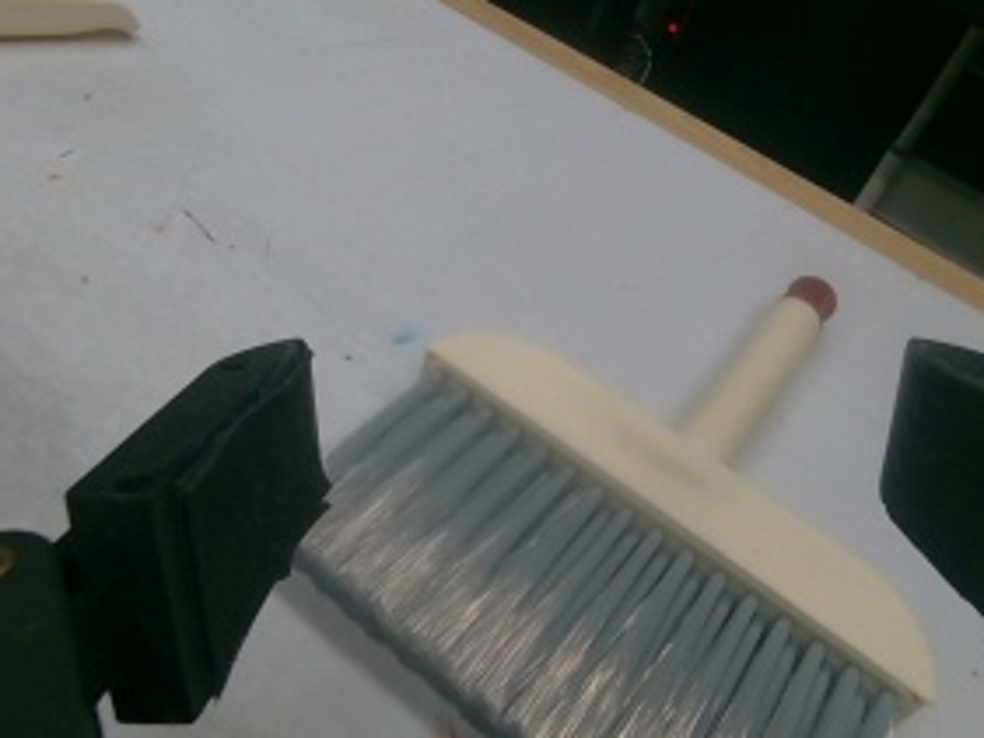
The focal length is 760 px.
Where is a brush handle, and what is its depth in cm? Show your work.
Pixel: (730, 407)
Edges: (739, 349), (787, 383)
Span in the image = sqrt((787 - 739)^2 + (383 - 349)^2) = 59 px
Real span ≈ 2.1 cm
Depth = focal length * real span / span in the image = 760 * 2.1 / 59 = 27.1 cm
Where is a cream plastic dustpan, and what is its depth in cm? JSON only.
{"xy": [61, 8], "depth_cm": 33.1}
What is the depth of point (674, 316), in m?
0.32
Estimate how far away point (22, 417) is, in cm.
19.3
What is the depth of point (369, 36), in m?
0.44
